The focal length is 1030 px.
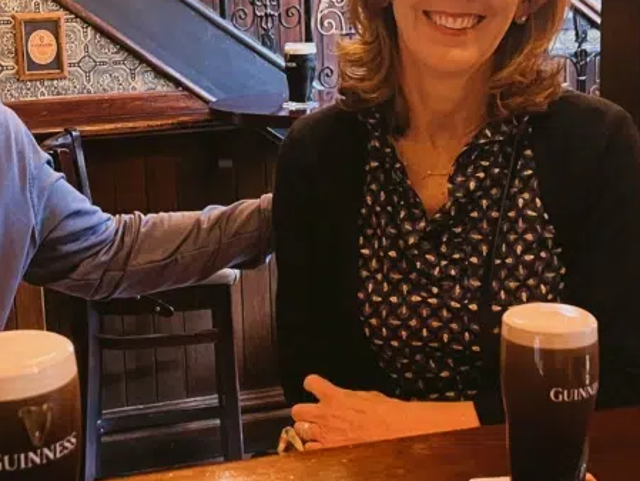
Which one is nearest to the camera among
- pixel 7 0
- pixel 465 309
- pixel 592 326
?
pixel 592 326

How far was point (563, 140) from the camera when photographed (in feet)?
4.80

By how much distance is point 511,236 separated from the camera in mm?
1446

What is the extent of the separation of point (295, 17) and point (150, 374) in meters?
1.65

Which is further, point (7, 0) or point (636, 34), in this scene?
point (7, 0)

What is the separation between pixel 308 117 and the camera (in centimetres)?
163

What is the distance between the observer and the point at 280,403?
11.6ft

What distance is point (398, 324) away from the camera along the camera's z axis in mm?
1461

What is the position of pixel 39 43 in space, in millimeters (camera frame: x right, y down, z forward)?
(-960, -672, 3423)

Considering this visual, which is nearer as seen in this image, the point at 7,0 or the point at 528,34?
the point at 528,34

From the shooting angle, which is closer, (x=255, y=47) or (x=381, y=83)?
(x=381, y=83)

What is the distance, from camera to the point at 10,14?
3.37 metres

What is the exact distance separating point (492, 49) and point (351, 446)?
67 centimetres

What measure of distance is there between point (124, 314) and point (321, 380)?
62.0 inches

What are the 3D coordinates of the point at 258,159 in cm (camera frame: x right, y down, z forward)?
(-22, -30, 373)

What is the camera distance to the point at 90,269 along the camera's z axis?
1693mm

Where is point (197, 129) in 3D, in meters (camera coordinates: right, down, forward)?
(-0.43, -0.39, 3.57)

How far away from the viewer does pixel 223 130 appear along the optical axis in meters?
3.61

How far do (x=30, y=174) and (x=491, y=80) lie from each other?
2.35ft

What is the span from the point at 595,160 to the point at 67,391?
0.92m

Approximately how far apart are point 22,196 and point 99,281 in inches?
9.2

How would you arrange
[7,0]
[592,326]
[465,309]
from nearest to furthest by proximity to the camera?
1. [592,326]
2. [465,309]
3. [7,0]

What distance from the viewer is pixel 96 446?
9.52 ft
